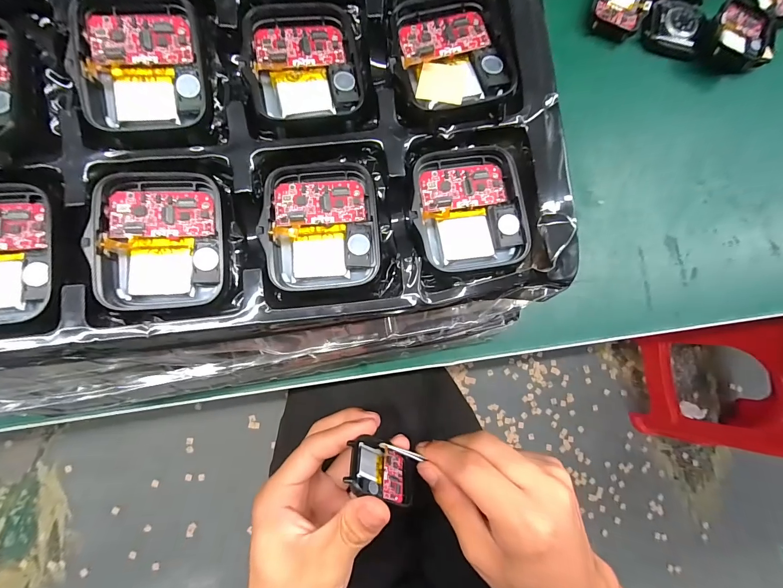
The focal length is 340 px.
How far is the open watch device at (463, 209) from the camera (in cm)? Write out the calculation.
Endpoints: (470, 149), (470, 271)
Actual size ≈ 4.2 cm
Size in pixels = 271 - 149 = 122 px
Depth = focal length × actual size / size in pixels = 340 × 4.2 / 122 = 11.7 cm
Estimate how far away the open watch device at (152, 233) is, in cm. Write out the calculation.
Endpoints: (81, 241), (223, 241)
Actual size ≈ 4.4 cm
Size in pixels = 223 - 81 = 142 px
Depth = focal length × actual size / size in pixels = 340 × 4.4 / 142 = 10.5 cm
